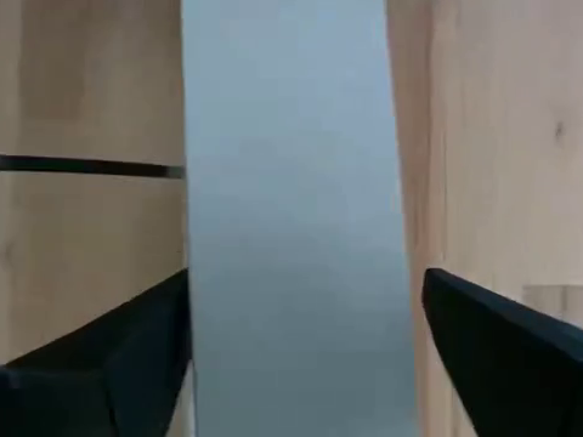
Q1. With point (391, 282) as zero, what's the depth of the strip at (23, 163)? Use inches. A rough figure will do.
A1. 3 in

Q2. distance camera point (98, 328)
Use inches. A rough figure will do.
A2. 3 in

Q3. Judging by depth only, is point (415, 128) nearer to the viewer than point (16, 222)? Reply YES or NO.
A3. NO

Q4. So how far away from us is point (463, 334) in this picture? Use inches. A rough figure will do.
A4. 3 in

